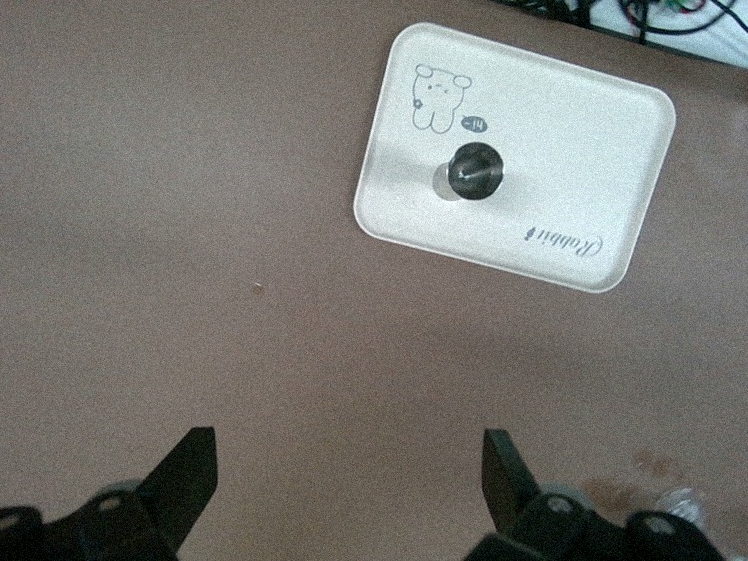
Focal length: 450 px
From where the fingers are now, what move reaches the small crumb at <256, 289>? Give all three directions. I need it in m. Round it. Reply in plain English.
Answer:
The fingertips need to go 0.12m left, 0.03m up and 0.34m forward.
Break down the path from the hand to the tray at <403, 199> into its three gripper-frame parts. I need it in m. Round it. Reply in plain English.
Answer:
I'd say 0.04m right, 0.13m up and 0.34m forward.
